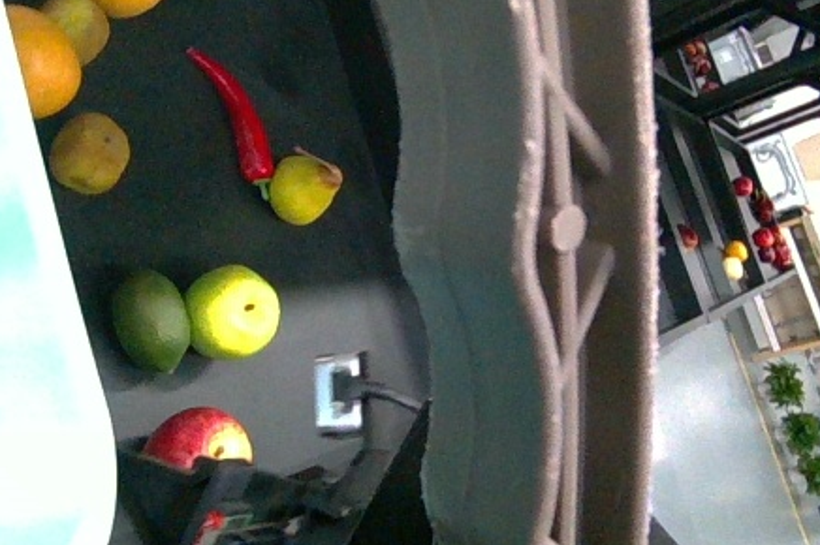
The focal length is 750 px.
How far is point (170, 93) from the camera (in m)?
0.68
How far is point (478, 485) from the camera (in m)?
0.06
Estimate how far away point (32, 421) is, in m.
0.23
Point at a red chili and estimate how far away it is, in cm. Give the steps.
Location: (236, 115)
Edge pixels: (210, 57), (266, 180)
Size in pixels = √((266 − 210)² + (180 − 57)²) = 135 px
Actual size ≈ 13.0 cm
Depth = focal length × actual size ÷ size in pixels = 750 × 13.0 ÷ 135 = 72.2 cm
